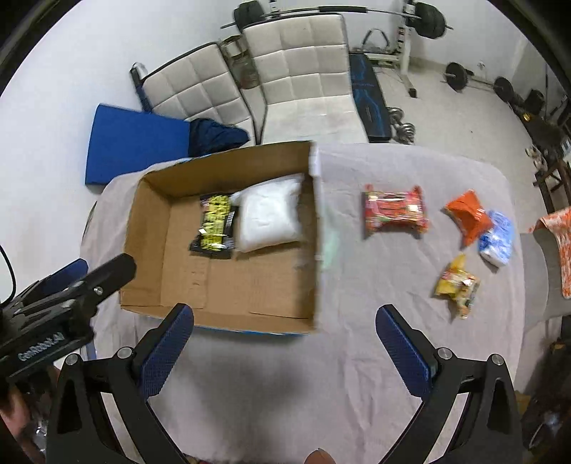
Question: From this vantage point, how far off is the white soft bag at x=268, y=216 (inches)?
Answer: The camera is 12.4 in from the white soft bag at x=268, y=216.

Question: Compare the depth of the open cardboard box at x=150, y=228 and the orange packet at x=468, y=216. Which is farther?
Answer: I'd go with the open cardboard box.

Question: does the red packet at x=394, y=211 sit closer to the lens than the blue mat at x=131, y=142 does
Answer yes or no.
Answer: yes

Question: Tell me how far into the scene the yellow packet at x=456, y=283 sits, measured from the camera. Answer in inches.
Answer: 10.1 in, roughly.

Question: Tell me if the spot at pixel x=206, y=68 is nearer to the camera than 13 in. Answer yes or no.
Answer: no

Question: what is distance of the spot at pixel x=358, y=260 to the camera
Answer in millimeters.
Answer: Depth: 330 mm.

